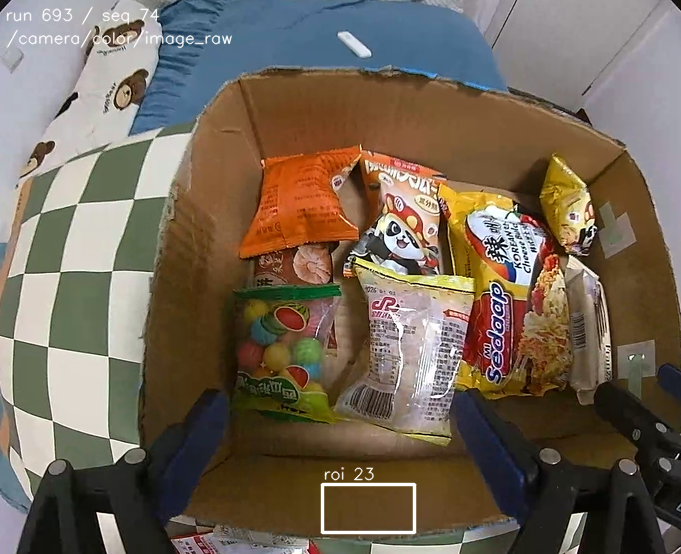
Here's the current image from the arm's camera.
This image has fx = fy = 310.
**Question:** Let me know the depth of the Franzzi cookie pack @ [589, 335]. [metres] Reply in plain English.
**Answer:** 0.177 m, roughly.

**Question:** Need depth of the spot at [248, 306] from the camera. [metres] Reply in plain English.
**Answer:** Roughly 0.187 m from the viewpoint.

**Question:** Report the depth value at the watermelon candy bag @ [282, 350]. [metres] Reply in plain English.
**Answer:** Its depth is about 0.175 m.

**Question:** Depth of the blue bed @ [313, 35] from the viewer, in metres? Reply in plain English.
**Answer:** That's 0.804 m.

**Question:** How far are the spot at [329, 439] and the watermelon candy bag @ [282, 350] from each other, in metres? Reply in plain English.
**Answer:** Roughly 0.073 m.

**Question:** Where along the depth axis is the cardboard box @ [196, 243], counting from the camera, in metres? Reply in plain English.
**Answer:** It's 0.159 m away.

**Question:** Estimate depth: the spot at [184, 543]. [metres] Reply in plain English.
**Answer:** Roughly 0.168 m.

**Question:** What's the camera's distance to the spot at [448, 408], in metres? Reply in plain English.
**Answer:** It's 0.170 m away.

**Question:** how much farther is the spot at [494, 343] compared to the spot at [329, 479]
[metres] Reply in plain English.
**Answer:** I'd say 0.031 m.

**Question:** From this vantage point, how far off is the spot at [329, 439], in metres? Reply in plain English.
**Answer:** Maybe 0.190 m.

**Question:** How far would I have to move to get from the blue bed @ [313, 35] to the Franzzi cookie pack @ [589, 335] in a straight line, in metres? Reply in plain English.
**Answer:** About 1.088 m, straight-line.

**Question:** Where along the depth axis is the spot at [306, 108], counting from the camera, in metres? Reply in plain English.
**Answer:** It's roughly 0.195 m from the lens.

